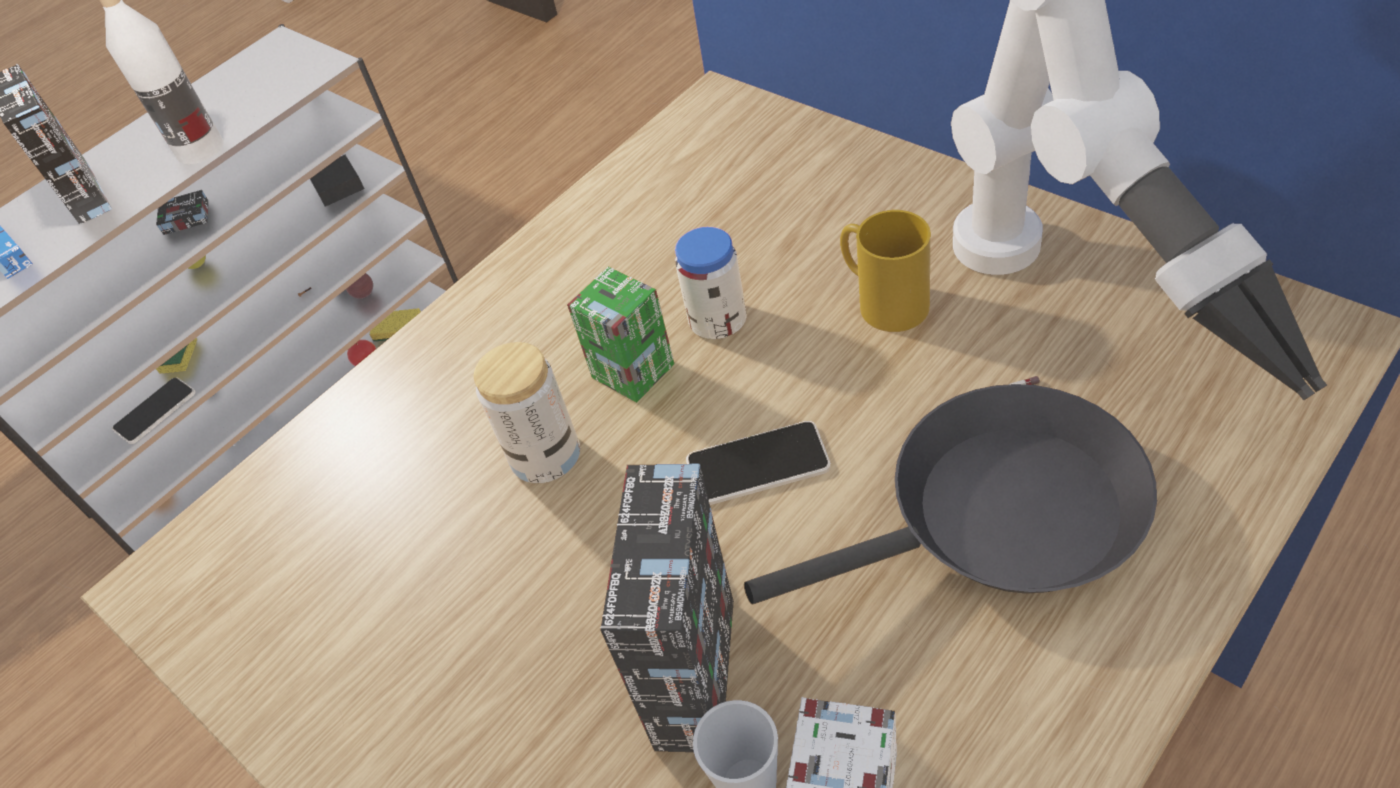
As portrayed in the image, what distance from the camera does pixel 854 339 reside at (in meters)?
1.272

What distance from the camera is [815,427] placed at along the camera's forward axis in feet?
3.903

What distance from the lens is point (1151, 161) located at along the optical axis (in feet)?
3.274

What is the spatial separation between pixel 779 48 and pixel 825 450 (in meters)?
0.635

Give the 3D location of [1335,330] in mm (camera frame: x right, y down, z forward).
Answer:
(669, -67, 1181)

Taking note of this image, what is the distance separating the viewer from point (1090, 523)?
42.23 inches

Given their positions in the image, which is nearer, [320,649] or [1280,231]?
[320,649]

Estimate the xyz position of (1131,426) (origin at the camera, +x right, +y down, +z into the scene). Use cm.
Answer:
(43.9, 3.3, 114.2)

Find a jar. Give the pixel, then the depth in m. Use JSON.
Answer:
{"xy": [527, 412], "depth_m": 1.112}

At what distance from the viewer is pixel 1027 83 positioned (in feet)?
3.619

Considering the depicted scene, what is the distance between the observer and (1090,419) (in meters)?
1.115

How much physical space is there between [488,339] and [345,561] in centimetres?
32.3

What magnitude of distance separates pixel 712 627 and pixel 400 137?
8.336ft

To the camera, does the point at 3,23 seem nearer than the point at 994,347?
No

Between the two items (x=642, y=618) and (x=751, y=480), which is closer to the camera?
(x=642, y=618)

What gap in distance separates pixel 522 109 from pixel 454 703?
7.835 ft

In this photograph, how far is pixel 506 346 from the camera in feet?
3.727

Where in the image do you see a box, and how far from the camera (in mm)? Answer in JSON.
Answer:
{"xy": [622, 333], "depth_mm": 1180}

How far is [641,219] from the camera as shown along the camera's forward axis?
1459mm
